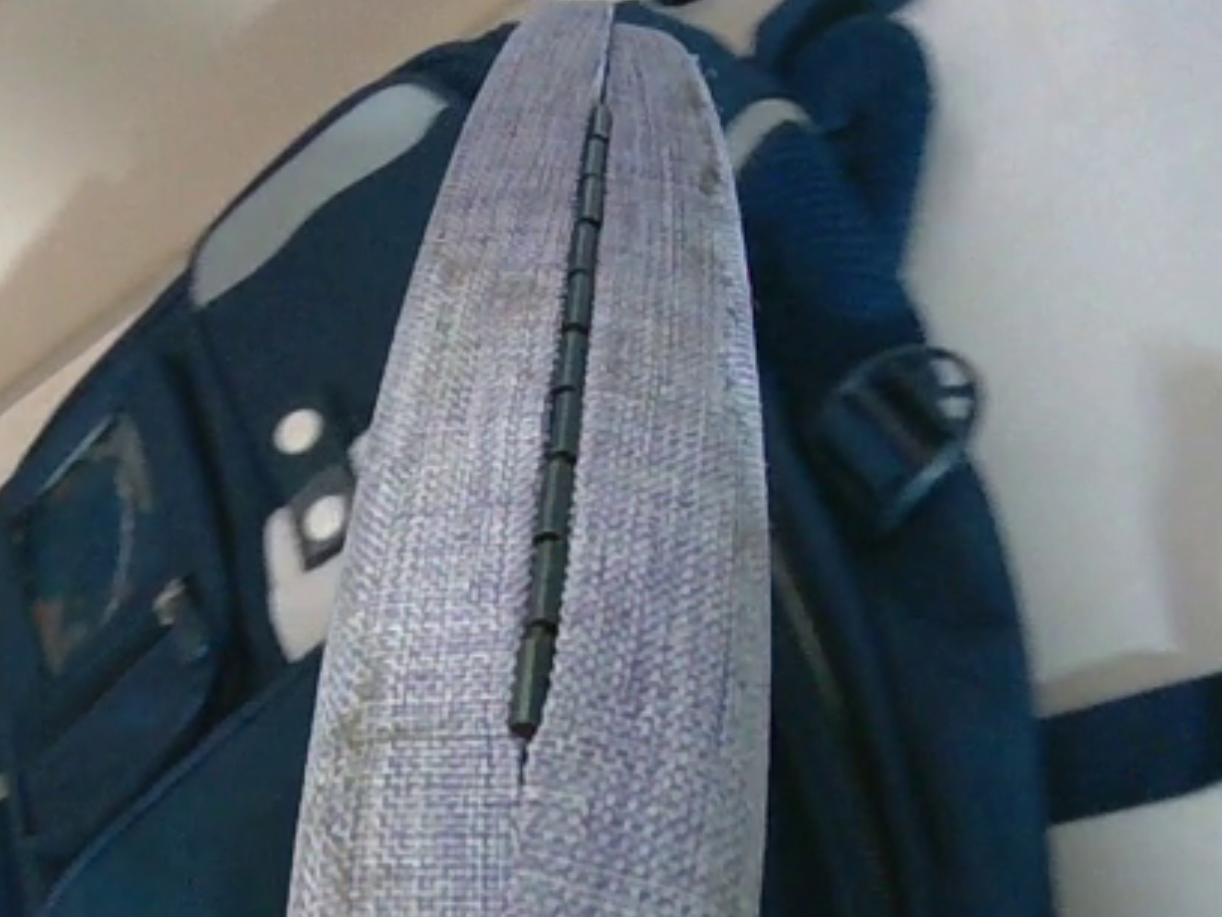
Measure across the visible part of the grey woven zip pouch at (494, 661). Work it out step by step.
Real size ≈ 2.7 cm
Edge pixels: (330, 652), (765, 678)
Apparent size = sqrt((765 - 330)^2 + (678 - 652)^2) = 436 px
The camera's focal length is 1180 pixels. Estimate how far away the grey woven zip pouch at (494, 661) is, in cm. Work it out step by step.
Depth = focal length * real size / apparent size = 1180 * 2.7 / 436 = 7.3 cm
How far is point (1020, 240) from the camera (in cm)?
30.8
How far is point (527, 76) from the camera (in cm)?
9.7
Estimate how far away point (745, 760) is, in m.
0.070
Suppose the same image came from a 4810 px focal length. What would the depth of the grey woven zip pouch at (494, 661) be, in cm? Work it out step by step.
Depth = focal length * real size / apparent size = 4810 * 2.7 / 436 = 29.8 cm
